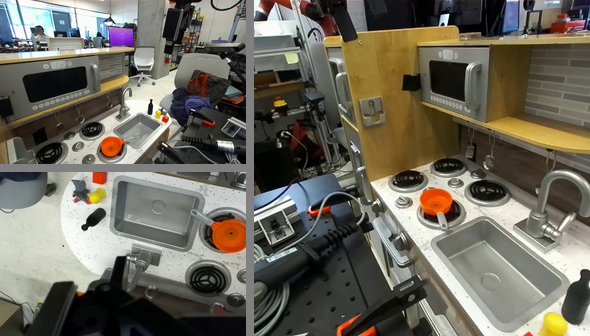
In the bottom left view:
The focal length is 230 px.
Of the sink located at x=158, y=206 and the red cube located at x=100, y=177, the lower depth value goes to the red cube.
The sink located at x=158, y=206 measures 17.8 centimeters across.
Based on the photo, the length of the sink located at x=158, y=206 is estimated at 25.0 centimeters.
